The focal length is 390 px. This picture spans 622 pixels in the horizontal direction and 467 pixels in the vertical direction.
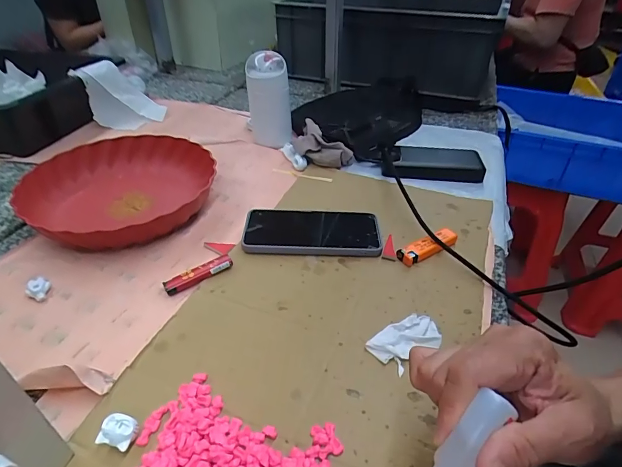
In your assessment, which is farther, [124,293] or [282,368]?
[124,293]

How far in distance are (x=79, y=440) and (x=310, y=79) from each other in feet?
2.899

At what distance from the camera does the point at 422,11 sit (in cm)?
77.9

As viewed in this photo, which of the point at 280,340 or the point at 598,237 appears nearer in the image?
the point at 280,340

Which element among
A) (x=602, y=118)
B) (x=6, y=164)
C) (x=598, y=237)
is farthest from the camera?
(x=598, y=237)

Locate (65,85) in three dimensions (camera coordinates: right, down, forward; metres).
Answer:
(-0.424, -0.255, 0.680)

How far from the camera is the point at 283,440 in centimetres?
29.8

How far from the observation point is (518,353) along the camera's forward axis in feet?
0.700

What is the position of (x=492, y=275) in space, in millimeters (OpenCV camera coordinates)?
(207, 48, 451)

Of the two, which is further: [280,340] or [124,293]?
[124,293]

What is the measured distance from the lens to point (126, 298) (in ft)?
1.345

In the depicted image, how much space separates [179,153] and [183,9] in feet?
1.896

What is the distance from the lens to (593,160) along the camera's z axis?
3.424ft

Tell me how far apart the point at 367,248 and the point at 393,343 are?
129mm

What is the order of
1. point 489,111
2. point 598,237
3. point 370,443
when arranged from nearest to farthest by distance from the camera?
point 370,443 → point 489,111 → point 598,237

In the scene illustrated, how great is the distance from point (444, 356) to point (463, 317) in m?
0.162

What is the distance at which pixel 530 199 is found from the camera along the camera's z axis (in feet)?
4.076

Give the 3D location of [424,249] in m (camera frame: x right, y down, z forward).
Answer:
(0.132, 0.019, 0.461)

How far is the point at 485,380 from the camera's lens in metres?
0.208

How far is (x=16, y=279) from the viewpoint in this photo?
0.435m

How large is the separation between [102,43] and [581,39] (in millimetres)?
1737

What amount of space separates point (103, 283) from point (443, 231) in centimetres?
39.6

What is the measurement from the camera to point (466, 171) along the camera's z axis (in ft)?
1.987
